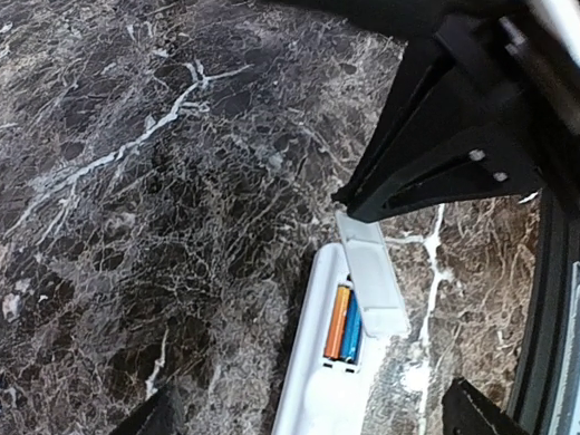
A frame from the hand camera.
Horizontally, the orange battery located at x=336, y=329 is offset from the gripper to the right.
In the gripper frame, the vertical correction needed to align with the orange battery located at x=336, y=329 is 6 centimeters down.
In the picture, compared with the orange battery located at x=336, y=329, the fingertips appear lower.
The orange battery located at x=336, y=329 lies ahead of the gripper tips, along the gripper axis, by 10 centimeters.
